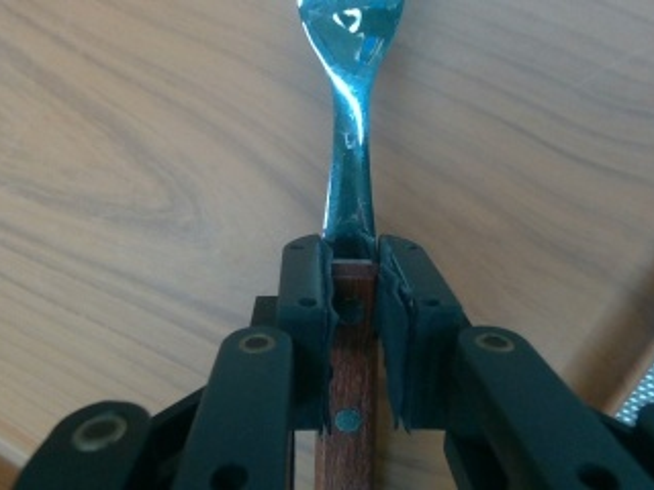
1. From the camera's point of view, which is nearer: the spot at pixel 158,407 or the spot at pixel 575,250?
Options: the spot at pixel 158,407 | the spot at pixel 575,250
the spot at pixel 575,250
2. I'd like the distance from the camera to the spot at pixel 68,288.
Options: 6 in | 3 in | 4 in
6 in
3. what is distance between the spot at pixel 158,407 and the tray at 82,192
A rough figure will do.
3 in
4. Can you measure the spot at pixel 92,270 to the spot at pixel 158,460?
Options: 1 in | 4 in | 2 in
4 in
